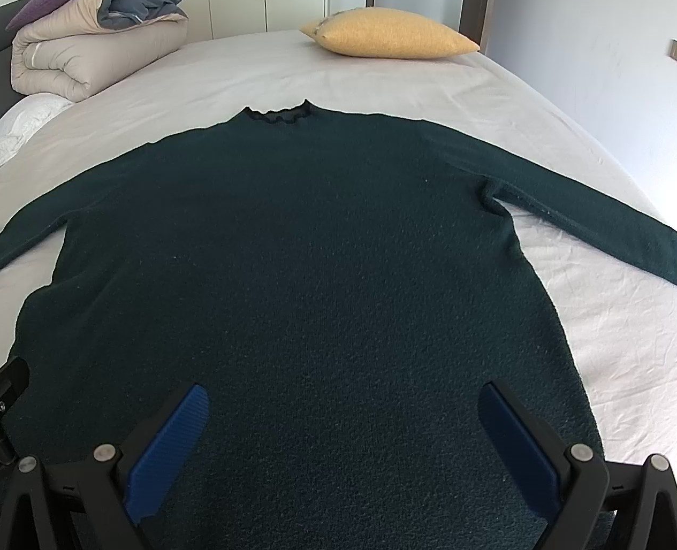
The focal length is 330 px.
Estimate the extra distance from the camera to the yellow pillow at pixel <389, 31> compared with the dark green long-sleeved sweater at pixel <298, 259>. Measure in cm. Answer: 39.7 centimetres
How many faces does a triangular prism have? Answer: A triangular prism has five faces.
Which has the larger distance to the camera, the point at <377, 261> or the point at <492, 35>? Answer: the point at <492, 35>
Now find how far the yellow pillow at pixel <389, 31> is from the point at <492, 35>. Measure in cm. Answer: 192.5 centimetres
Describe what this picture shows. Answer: A dark green long-sleeved top is spread out on a bed with a pale sheet, with a yellow pillow and folded bedding behind it and black and blue gripper fingers in the foreground.
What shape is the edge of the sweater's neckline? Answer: The edge of the neckline is wavy.
